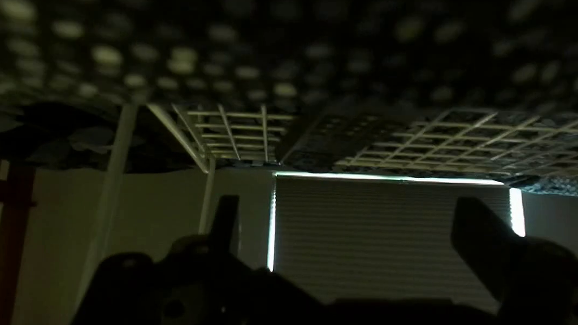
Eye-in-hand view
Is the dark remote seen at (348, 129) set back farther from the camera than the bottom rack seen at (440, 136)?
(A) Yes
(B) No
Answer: B
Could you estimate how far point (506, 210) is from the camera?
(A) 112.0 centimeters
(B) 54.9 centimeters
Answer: A
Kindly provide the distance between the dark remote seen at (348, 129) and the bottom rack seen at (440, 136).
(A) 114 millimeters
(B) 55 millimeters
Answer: A
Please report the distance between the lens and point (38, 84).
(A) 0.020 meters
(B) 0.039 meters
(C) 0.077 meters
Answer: C
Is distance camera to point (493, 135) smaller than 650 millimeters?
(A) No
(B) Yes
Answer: B
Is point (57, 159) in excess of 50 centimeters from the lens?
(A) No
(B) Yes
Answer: B
